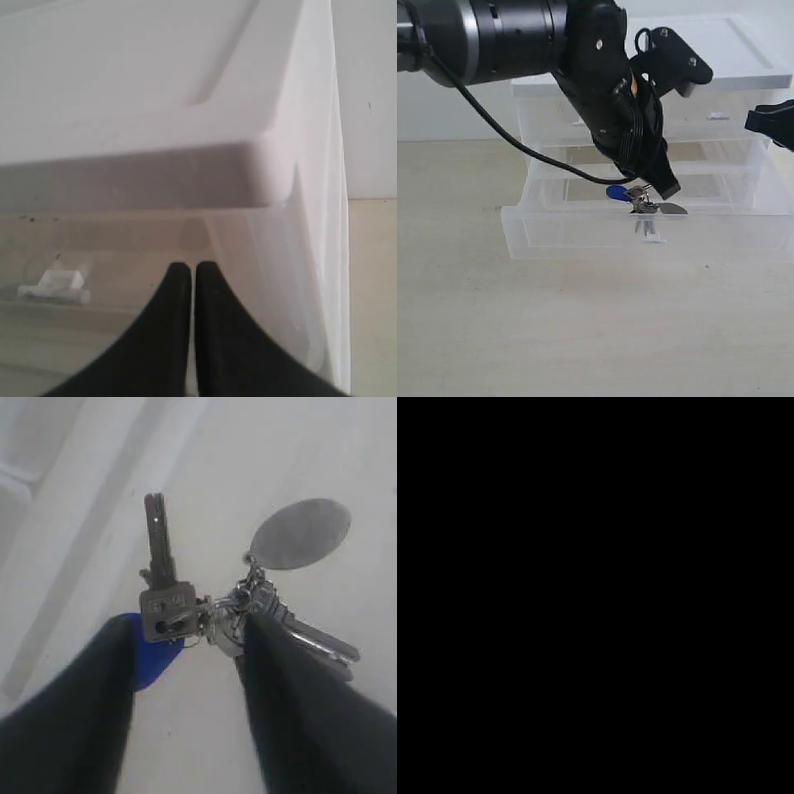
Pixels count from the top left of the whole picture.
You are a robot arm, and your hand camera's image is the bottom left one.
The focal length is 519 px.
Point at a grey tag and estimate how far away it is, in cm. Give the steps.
Pixel: (301, 534)
Edge pixels: (253, 558), (349, 510)
Size in pixels = √((349 − 253)² + (558 − 510)²) = 107 px
Actual size ≈ 5.6 cm
Depth = focal length × actual size / size in pixels = 519 × 5.6 / 107 = 27.2 cm
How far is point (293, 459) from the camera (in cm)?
28.9
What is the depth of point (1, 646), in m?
0.330
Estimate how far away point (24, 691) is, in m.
0.320
